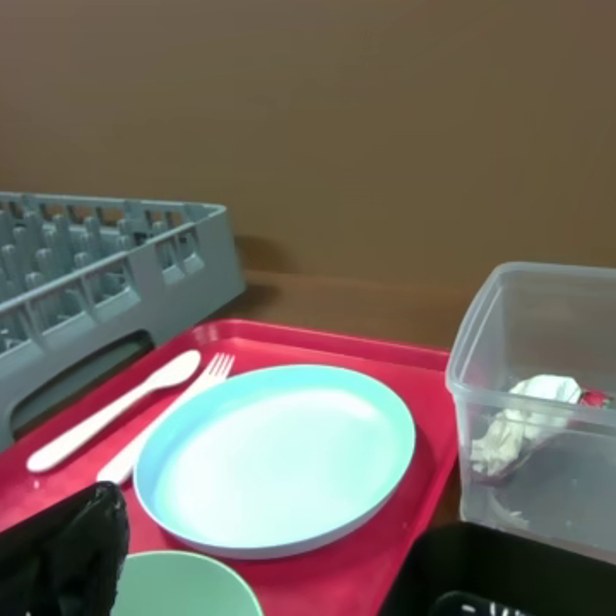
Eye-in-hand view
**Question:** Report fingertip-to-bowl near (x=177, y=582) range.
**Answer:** About 21.2 cm

